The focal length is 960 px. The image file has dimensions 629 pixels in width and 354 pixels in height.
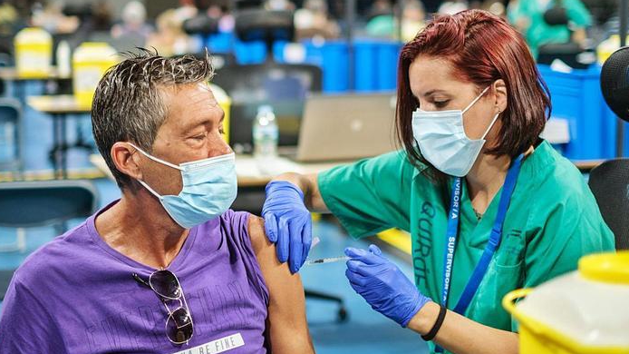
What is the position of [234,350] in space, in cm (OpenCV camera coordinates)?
(-14, 30, 166)

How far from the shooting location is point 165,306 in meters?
1.61

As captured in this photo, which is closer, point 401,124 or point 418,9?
point 401,124

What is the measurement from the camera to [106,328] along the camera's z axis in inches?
62.1

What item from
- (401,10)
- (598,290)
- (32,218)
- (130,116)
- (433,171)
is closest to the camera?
(598,290)

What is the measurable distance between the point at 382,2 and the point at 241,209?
15289 mm

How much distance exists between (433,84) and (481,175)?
0.69ft

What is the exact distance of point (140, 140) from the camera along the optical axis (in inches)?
65.6

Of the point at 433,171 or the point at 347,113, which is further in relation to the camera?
the point at 347,113

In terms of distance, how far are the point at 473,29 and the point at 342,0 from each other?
69.6 ft

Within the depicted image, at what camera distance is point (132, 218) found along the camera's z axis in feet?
5.59

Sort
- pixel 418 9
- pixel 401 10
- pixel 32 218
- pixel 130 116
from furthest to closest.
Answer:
1. pixel 418 9
2. pixel 401 10
3. pixel 32 218
4. pixel 130 116

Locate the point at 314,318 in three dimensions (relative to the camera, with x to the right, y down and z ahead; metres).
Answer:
(0.00, 0.64, 4.35)

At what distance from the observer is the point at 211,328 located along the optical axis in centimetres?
164

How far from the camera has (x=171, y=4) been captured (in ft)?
80.0

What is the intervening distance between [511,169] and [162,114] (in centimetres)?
66

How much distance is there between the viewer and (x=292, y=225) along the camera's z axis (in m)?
1.81

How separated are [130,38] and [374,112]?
7346mm

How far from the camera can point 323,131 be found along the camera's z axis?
375 centimetres

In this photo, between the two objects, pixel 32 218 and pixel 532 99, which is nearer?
pixel 532 99

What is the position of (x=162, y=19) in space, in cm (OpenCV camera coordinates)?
(-182, -189, 1151)

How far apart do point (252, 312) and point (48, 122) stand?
10.2 m

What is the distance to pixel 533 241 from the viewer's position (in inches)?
67.1
